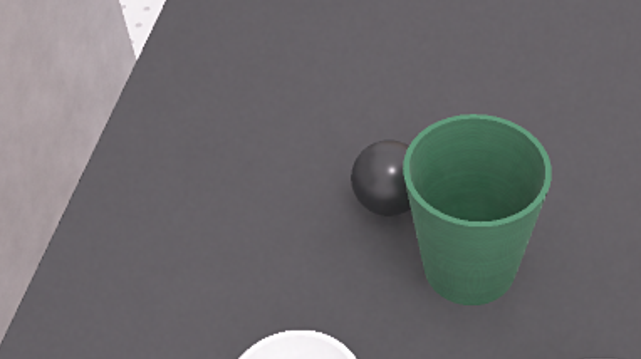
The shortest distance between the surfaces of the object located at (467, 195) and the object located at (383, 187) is 0.014 metres.
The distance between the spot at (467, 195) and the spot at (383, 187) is 0.048 metres.
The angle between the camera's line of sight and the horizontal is 50 degrees.
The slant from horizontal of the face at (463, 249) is 82 degrees.
